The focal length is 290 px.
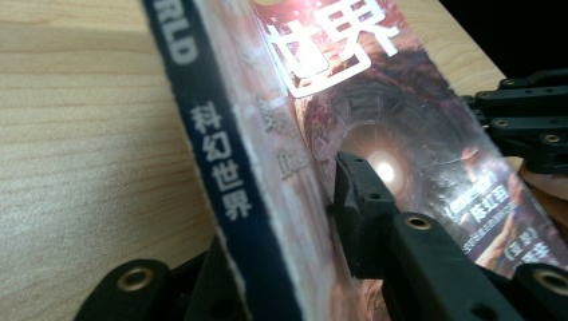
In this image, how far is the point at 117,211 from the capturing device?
9.5 centimetres

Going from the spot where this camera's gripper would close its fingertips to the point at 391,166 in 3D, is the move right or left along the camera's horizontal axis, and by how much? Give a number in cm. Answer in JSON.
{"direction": "right", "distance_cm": 4.0}

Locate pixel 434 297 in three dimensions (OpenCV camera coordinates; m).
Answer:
(0.026, 0.024, 0.050)

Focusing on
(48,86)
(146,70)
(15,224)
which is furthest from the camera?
(146,70)

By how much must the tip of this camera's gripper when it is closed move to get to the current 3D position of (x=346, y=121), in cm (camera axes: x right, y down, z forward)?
(1.7, -2.5, 1.1)

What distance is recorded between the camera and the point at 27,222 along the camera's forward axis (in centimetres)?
8.3

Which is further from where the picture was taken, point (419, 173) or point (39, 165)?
point (419, 173)

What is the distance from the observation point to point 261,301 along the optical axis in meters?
0.044

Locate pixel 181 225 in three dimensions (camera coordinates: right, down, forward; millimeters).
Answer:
(-36, 23, 102)

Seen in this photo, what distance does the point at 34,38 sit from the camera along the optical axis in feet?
0.366

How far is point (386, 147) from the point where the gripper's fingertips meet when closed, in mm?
47

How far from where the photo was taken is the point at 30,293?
0.076 meters

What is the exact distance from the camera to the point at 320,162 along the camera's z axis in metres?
0.108

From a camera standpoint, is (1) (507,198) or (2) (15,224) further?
(1) (507,198)

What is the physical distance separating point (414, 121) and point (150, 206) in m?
0.122

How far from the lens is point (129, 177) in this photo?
0.102 meters

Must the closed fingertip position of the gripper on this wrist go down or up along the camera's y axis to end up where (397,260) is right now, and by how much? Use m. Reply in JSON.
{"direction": "down", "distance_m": 0.017}

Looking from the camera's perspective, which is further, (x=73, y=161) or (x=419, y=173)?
(x=419, y=173)

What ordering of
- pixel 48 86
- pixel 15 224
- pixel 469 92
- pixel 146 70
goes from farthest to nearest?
pixel 469 92 > pixel 146 70 > pixel 48 86 > pixel 15 224

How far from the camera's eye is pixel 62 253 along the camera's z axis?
0.083 m

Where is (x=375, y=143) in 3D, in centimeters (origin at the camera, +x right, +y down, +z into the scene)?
(4.1, -0.8, 13.1)

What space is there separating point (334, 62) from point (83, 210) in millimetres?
117

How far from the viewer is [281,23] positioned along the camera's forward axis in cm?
13.9

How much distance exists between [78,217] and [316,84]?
0.101 m

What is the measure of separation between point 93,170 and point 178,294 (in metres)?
0.060

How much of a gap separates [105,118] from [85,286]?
0.059 meters

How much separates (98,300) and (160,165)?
0.208 ft
